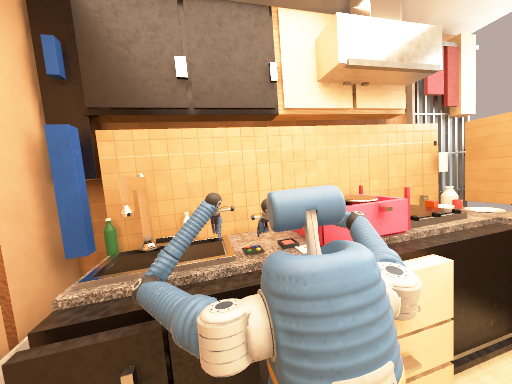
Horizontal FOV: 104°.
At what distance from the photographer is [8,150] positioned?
1.152 m

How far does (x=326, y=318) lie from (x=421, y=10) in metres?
3.081

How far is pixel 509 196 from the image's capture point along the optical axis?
80.54 inches

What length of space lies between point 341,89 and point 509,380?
2.383 meters

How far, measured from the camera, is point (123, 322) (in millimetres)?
878

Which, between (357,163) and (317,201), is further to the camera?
(357,163)

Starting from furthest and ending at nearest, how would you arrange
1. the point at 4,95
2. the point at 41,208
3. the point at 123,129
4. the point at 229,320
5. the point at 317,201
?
the point at 123,129, the point at 41,208, the point at 4,95, the point at 317,201, the point at 229,320

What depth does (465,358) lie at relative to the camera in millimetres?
1399

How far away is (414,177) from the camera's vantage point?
224.1 cm

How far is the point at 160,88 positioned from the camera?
1501mm

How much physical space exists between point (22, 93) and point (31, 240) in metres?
0.933

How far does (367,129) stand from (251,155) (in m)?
1.248

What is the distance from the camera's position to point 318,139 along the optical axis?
6.301 ft

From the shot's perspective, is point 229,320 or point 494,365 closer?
point 229,320

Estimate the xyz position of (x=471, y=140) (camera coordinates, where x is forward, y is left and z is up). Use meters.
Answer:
(2.290, -2.449, 0.585)

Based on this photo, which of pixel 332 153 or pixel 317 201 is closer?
pixel 317 201

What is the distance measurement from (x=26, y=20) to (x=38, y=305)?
6.195 feet

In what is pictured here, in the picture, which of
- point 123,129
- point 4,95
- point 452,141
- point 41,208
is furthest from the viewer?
point 452,141

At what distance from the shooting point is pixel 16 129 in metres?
1.216

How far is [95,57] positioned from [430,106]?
3.364m

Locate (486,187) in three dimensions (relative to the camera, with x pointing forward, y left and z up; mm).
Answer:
(2206, -2524, 49)

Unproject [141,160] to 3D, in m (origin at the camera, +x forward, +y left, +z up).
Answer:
(1.556, 0.885, 0.243)

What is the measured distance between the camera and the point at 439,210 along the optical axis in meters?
1.747
